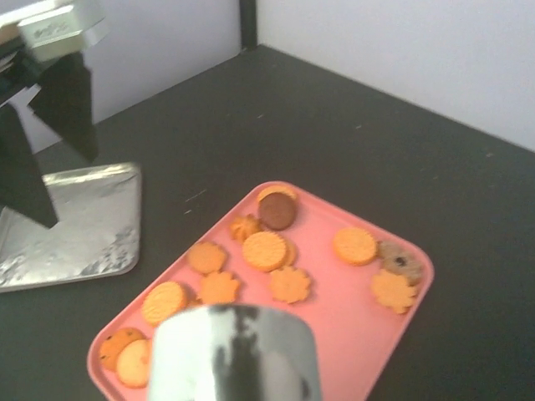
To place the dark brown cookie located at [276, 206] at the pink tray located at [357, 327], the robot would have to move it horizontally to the right in the image.
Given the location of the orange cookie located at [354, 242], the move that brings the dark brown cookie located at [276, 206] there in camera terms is 8.1 centimeters to the right, 3.9 centimeters down and 2.7 centimeters back.
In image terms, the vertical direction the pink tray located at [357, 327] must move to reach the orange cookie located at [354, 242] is up.
